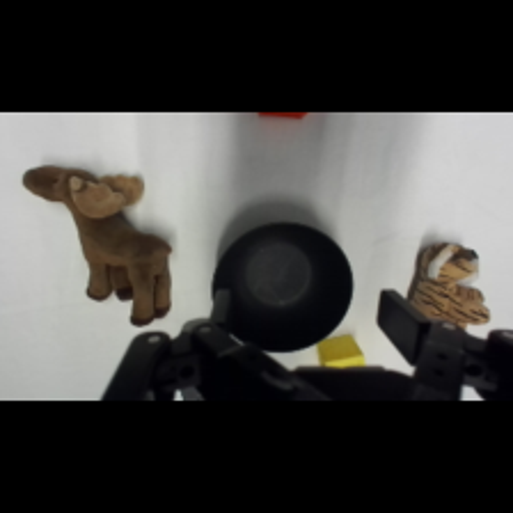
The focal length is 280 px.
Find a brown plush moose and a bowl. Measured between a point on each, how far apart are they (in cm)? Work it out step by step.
Brown plush moose: pixel (113, 239), depth: about 33.5 cm
Bowl: pixel (282, 285), depth: about 40.4 cm
Offset across the image: about 22.0 cm
Depth offset = 40.4 - 33.5 = 6.9 cm
Total distance = sqrt(offset across the image^2 + depth offset^2) = sqrt(22.0^2 + 6.9^2) = 23.1 cm
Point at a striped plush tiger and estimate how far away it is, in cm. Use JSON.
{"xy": [450, 287], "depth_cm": 36.5}
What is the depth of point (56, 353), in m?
0.44
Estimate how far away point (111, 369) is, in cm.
44.9
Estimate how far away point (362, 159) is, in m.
0.36
